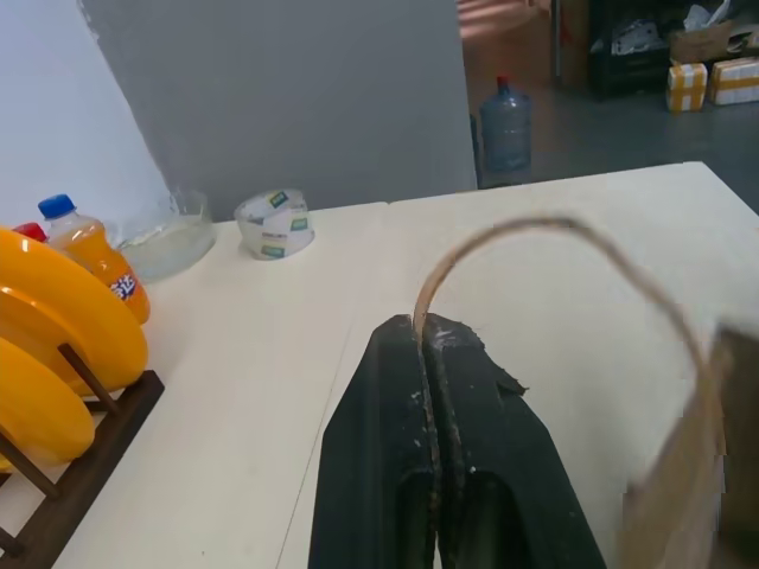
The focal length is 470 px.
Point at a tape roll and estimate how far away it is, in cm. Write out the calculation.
Pixel: (275, 223)
Opposite edges: (241, 234), (309, 215)
Size in the image = √((309 - 241)² + (234 - 215)²) = 71 px
Actual size ≈ 8.9 cm
Depth = focal length · actual size / size in the image = 470 · 8.9 / 71 = 58.9 cm
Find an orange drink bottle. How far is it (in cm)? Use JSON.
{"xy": [88, 255], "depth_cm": 46.4}
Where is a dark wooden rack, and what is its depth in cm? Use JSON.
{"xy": [95, 467], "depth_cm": 34.2}
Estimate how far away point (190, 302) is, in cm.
54.2
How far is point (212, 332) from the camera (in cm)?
48.5
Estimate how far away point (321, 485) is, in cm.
6.2
